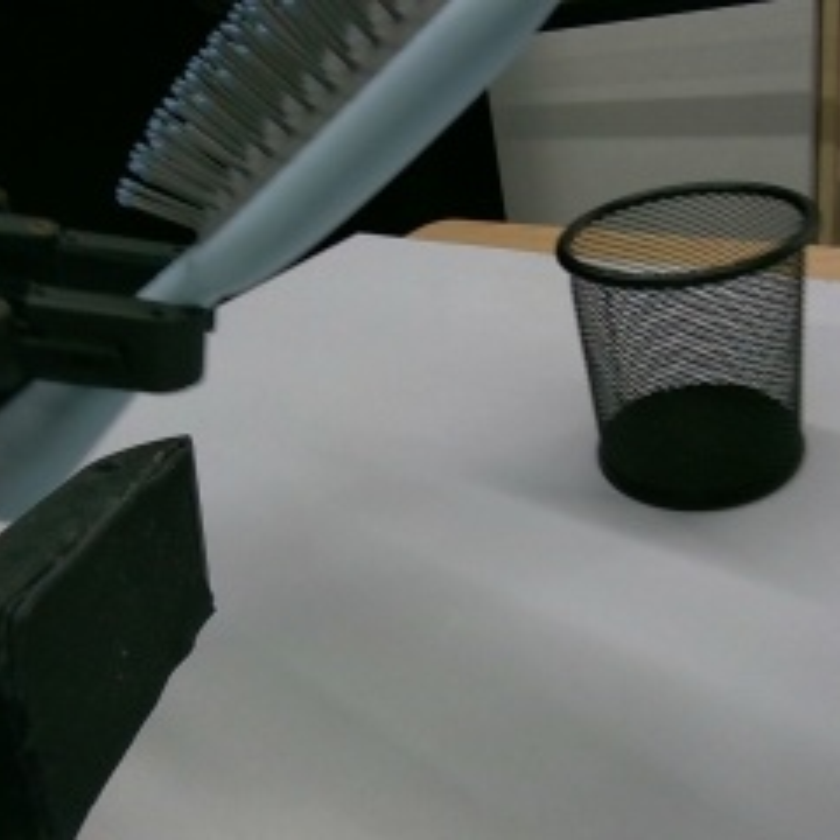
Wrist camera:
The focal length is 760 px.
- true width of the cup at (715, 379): 75 millimeters
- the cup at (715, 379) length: 126 millimeters
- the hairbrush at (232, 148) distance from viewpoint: 180 millimeters
